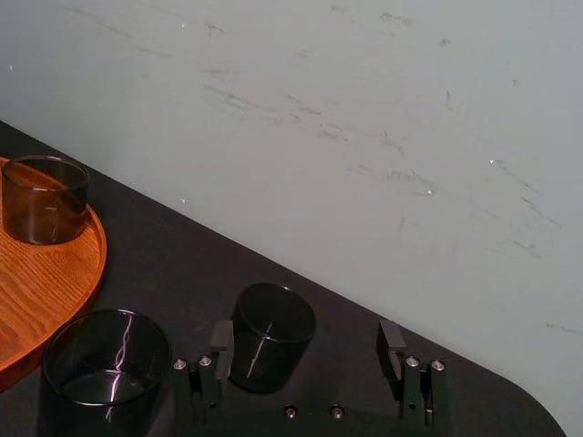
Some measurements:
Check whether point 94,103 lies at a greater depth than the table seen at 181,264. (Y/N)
Y

